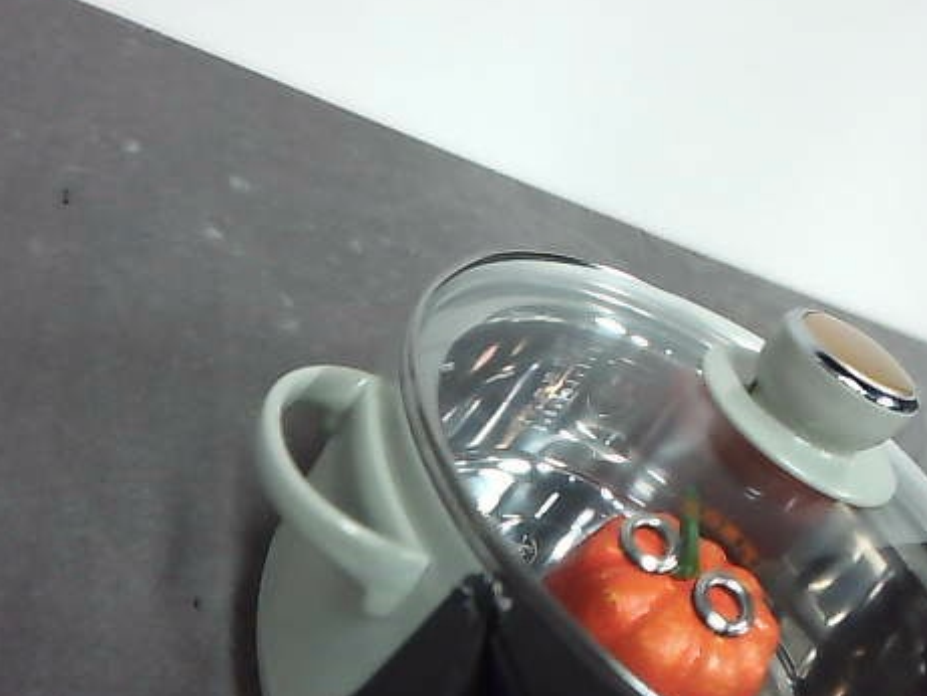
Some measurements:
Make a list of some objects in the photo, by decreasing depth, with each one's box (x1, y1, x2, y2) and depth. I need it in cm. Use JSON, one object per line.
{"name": "silver metal ring", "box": [619, 513, 680, 573], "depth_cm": 30.2}
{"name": "silver metal ring", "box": [692, 569, 756, 638], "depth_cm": 29.3}

